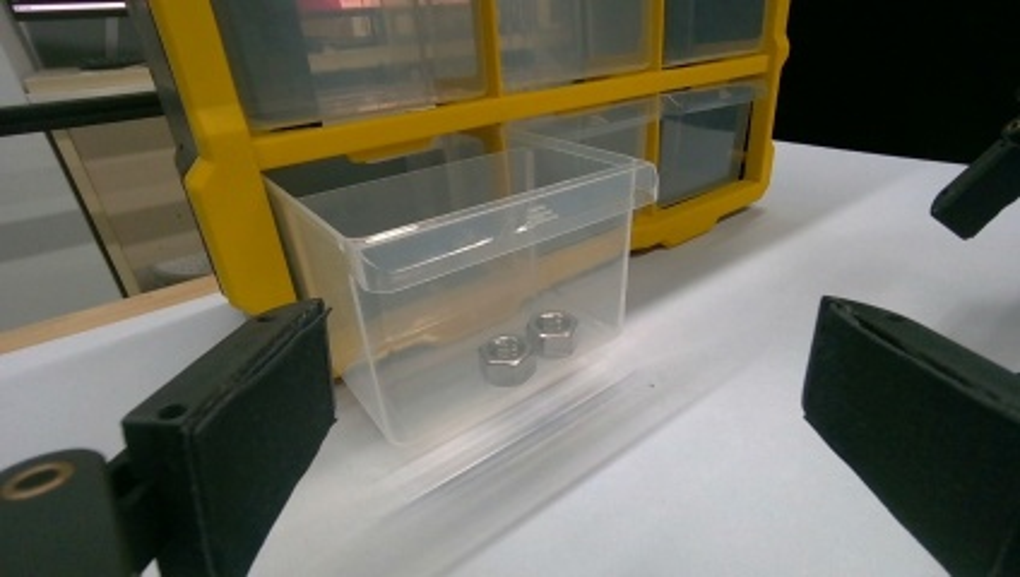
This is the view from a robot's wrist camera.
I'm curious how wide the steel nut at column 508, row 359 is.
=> I'd say 0.8 in.
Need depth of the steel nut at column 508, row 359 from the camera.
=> Somewhere near 8.3 in.
